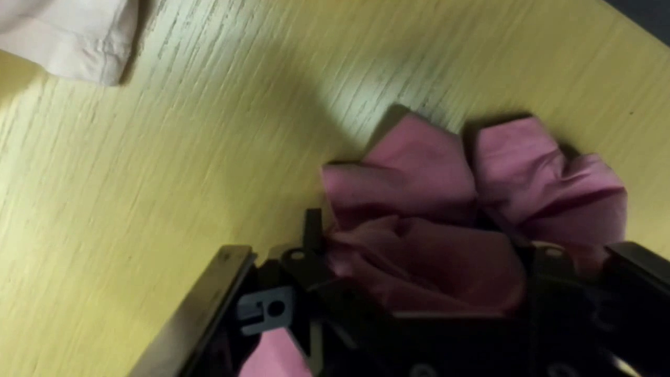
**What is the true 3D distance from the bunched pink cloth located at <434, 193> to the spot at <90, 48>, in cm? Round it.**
16 centimeters

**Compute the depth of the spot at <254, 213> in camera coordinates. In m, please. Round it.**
0.20 meters

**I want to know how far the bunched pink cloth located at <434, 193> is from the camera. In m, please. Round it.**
0.18 meters

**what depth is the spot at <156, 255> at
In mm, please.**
196 millimeters

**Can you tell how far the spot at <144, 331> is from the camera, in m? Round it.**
0.21 meters

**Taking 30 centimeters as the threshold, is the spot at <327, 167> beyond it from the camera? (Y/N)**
N

